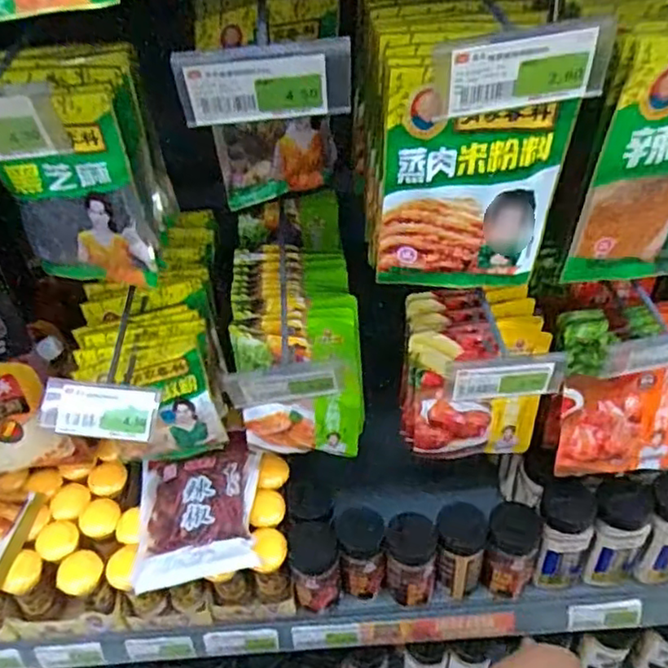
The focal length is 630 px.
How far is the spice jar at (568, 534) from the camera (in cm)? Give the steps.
Endpoints: (568, 480), (560, 588)
True size ≈ 12.1 cm
Size in pixels = √((568 - 560)² + (588 - 480)²) = 108 px
Distance from the camera = focal length × true size / size in pixels = 630 × 12.1 / 108 = 70.6 cm
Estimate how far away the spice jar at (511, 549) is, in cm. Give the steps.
Endpoints: (516, 503), (505, 598)
True size ≈ 10.9 cm
Size in pixels = √((516 - 505)² + (598 - 503)²) = 96 px
Distance from the camera = focal length × true size / size in pixels = 630 × 10.9 / 96 = 71.5 cm
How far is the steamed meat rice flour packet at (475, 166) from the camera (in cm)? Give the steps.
Endpoints: (428, 66), (428, 285)
True size ≈ 17.1 cm
Size in pixels = 285 - 66 = 219 px
Distance from the camera = focal length × true size / size in pixels = 630 × 17.1 / 219 = 49.2 cm
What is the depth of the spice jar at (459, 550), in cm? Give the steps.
Endpoints: (460, 501), (460, 599)
True size ≈ 11.1 cm
Size in pixels = 599 - 501 = 98 px
Distance from the camera = focal length × true size / size in pixels = 630 × 11.1 / 98 = 71.4 cm
